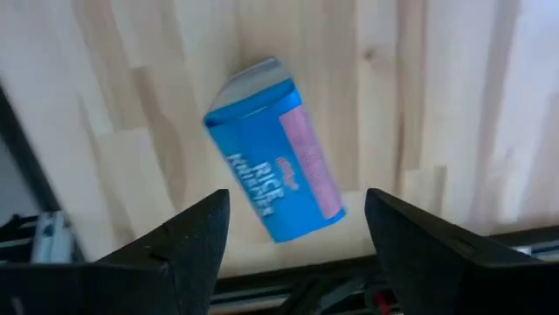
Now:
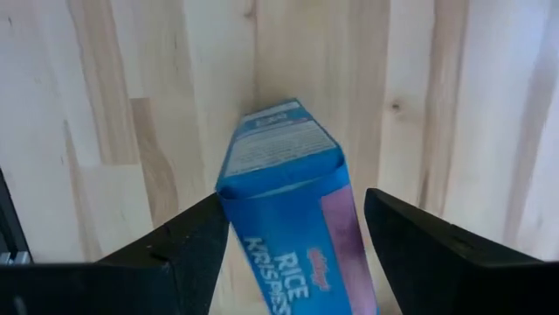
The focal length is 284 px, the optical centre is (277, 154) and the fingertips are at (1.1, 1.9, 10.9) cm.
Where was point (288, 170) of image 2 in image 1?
[254, 99]
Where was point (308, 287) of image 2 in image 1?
[281, 188]
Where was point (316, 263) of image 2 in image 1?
[284, 168]
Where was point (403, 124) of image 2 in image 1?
[376, 72]
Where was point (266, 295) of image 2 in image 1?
[252, 200]
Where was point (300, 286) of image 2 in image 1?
[275, 188]
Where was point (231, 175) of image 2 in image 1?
[213, 111]
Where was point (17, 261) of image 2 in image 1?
[53, 221]
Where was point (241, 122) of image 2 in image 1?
[227, 81]
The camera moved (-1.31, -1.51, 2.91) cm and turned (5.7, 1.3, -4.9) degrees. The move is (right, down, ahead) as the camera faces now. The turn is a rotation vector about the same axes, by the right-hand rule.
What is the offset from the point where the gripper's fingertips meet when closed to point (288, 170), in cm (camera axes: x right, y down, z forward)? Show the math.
In image 1: (254, 99)
Lens distortion: small
Corrected for the turn = (254, 99) rotated by (-5.7, -1.3, 4.9) degrees = (251, 126)
Shift in y = 126 - 170 = -44 px
Pixels from centre = 126 - 154 = -28 px
Depth = (focal length × move down - pixels from centre × move ahead) / shift = (284 × (-1.51) - (-28) × 2.91) / (-44) = (-428.84 - (-81.48)) / (-44) = -347.36 / (-44) = 7.9 cm
Right of the camera = (x - centre x) × depth / focal length = (288 - 277) × 7.9 / 284 = 0.3 cm
Down from the camera = (y - centre y) × depth / focal length = (170 - 154) × 7.9 / 284 = 0.4 cm
From the fingertips = (right, down, depth) - fingertips = (0.3, 0.4, 7.9) - (1.1, 1.9, 10.9) = (-0.8, -1.5, -3.0) cm
If I closed now, would that point be between the fingertips? no
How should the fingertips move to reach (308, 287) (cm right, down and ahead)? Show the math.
In image 1: (281, 188)
Lens distortion: small
Corrected for the turn = (281, 188) rotated by (-5.7, -1.3, 4.9) degrees = (270, 217)
Shift in y = 217 - 287 = -70 px
Pixels from centre = 217 - 154 = 63 px
Depth = (focal length × move down - pixels from centre × move ahead) / shift = (284 × (-1.51) - 63 × 2.91) / (-70) = (-428.84 - 183.33) / (-70) = -612.17 / (-70) = 8.7 cm
Right of the camera = (x - centre x) × depth / focal length = (308 - 277) × 8.7 / 284 = 0.9 cm
Down from the camera = (y - centre y) × depth / focal length = (287 - 154) × 8.7 / 284 = 4.1 cm
From the fingertips = (right, down, depth) - fingertips = (0.9, 4.1, 8.7) - (1.1, 1.9, 10.9) = (-0.2, 2.2, -2.2) cm
If I closed now, would that point be between the fingertips? maybe
